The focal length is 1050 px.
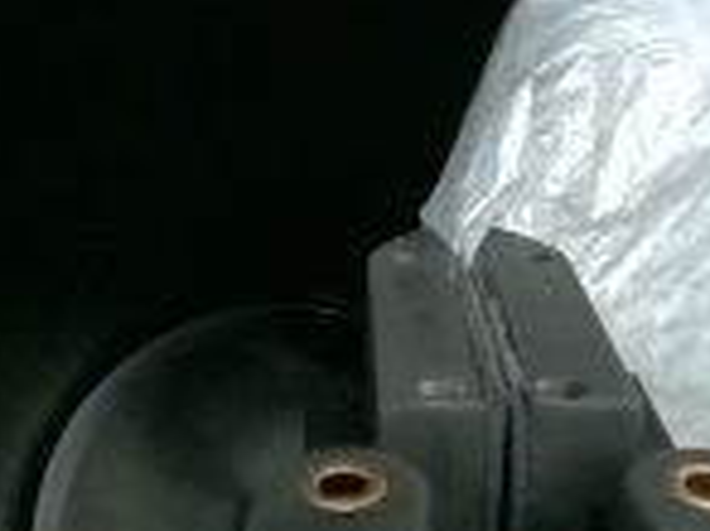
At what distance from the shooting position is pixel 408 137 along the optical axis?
0.287m

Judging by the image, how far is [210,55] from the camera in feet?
0.909

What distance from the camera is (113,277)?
316 mm

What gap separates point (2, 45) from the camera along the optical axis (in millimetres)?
261

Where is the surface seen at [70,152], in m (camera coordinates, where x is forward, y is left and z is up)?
(0.287, 0.078, 0.031)

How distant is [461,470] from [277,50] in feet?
0.685

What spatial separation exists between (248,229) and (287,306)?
33 mm

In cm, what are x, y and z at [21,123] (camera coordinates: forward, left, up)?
(27.6, 8.7, 3.7)

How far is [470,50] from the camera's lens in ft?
0.855

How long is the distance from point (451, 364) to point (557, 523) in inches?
0.61

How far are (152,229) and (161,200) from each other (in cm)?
1.1

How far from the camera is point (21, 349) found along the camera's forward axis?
30.7 cm

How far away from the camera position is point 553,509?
0.269 ft

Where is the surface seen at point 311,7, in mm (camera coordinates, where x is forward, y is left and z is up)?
(266, 11, 66)

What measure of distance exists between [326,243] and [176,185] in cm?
4.9

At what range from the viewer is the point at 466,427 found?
0.270 feet

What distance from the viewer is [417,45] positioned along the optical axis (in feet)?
0.872
